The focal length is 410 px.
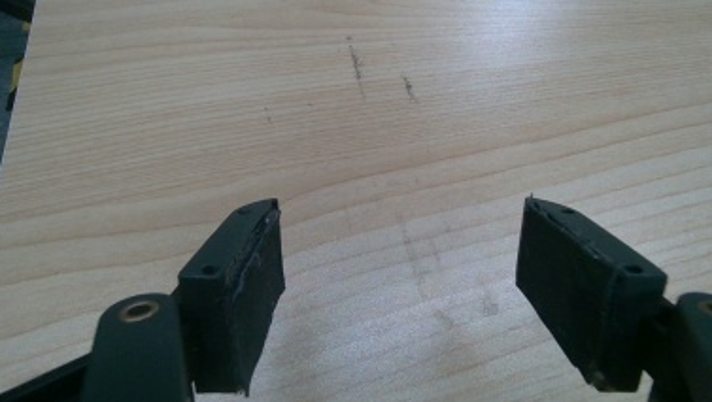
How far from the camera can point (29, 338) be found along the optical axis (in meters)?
0.13

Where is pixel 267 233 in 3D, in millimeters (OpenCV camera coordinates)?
(-19, 7, 90)

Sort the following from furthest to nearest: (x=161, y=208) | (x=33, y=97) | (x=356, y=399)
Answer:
(x=33, y=97)
(x=161, y=208)
(x=356, y=399)

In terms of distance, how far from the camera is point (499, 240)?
0.15m

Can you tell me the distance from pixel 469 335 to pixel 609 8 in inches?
7.68

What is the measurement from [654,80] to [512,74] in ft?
0.22

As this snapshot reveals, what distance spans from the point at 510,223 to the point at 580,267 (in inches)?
3.07

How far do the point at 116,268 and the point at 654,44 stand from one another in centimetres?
26.3

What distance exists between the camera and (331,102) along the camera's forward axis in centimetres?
18.3

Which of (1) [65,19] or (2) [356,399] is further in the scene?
(1) [65,19]

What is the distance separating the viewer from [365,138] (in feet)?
0.57

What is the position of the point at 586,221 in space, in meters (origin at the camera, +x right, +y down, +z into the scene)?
(0.048, 0.004, 0.085)

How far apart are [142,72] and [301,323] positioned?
0.14m

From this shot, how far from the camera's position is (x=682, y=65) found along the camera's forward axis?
0.20 metres

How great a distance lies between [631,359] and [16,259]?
0.19 meters

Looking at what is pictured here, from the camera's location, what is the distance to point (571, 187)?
0.16 meters

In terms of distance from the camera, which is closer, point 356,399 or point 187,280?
point 187,280

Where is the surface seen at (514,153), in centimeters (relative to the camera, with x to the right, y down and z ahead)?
(6.6, -2.0, 17.0)

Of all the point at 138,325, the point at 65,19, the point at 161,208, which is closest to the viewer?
the point at 138,325

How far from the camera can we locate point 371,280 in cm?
14.3

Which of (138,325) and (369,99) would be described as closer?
(138,325)

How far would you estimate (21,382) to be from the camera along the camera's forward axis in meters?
0.13

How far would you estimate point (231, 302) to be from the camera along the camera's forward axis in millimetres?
70
